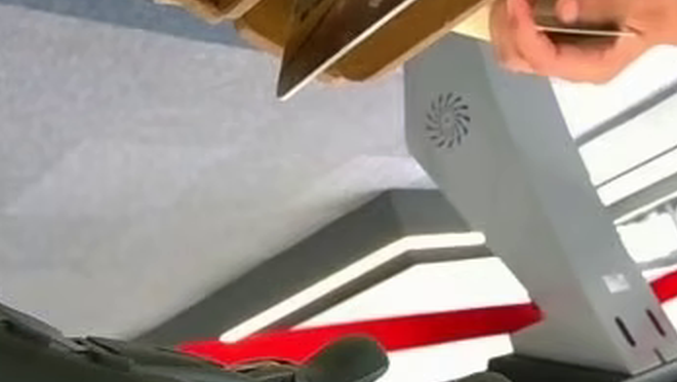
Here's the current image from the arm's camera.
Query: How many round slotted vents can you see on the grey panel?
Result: There is one round slotted vent.
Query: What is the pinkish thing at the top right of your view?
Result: It is a person's hand.
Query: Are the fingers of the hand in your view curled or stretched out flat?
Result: The fingers are curled.
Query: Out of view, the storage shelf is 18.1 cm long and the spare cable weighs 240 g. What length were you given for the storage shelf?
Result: 18.1 cm
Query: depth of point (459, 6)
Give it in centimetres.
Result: Around 18 cm
